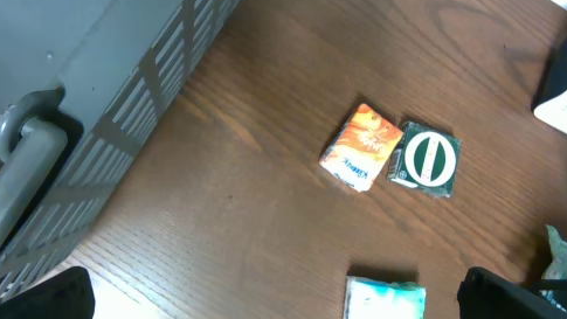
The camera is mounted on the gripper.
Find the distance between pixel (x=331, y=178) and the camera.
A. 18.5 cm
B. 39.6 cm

B.

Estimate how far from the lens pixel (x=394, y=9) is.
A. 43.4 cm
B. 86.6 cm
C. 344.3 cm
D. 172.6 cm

A.

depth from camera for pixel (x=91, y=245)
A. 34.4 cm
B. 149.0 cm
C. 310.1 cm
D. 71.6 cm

A.

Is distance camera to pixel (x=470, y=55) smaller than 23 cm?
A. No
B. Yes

A.

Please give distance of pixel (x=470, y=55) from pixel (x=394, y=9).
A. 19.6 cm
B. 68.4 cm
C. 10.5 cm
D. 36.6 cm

C.

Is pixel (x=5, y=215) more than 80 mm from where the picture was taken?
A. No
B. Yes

B.

